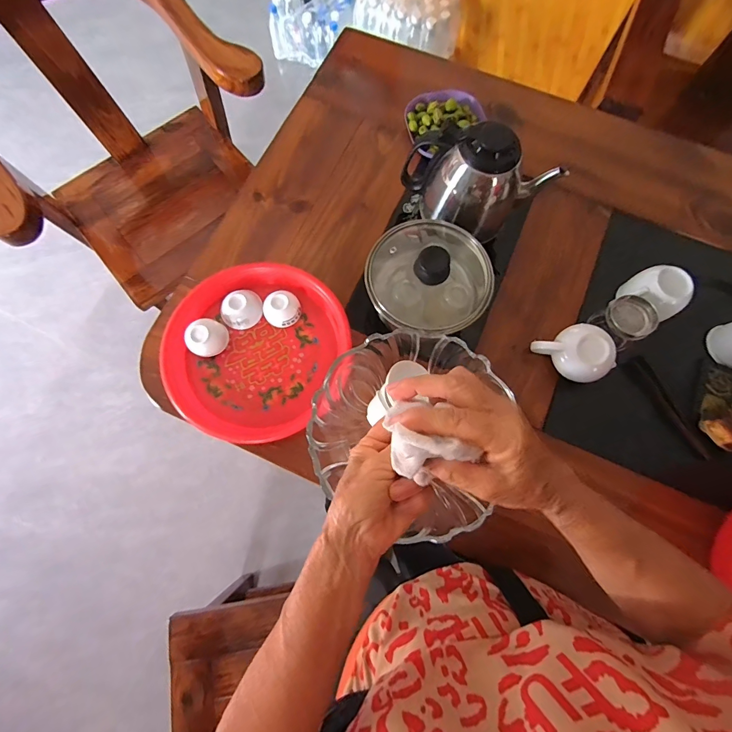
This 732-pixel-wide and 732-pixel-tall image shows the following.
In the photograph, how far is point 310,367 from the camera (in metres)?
0.542

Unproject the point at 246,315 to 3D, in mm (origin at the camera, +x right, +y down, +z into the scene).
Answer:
(-173, -73, 549)

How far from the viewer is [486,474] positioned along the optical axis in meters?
0.259

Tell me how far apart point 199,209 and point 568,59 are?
1296mm

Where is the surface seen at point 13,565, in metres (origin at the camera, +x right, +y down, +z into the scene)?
(-1.062, 0.600, 1.144)

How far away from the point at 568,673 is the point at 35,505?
1.497m

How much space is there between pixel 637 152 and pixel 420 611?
2.426 feet

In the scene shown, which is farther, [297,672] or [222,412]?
[222,412]

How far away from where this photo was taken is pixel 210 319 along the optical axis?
533mm

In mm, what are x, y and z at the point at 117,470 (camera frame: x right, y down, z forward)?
(-787, 331, 1203)

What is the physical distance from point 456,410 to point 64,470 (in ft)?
4.584

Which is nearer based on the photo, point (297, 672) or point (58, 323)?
point (297, 672)

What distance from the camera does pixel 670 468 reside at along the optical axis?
0.521m

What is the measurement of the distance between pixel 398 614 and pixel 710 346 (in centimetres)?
58.4

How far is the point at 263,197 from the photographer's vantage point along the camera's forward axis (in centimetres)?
62.2

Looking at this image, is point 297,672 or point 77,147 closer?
point 297,672

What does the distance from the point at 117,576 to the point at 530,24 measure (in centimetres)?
216.8

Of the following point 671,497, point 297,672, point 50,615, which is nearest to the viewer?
point 297,672

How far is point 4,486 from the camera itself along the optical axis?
3.910 feet

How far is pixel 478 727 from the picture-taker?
0.238 metres

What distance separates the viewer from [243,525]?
3.864 feet

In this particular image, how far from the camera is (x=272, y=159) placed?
0.647 meters

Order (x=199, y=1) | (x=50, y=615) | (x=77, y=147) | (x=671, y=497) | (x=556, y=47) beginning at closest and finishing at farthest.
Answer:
1. (x=671, y=497)
2. (x=50, y=615)
3. (x=556, y=47)
4. (x=77, y=147)
5. (x=199, y=1)
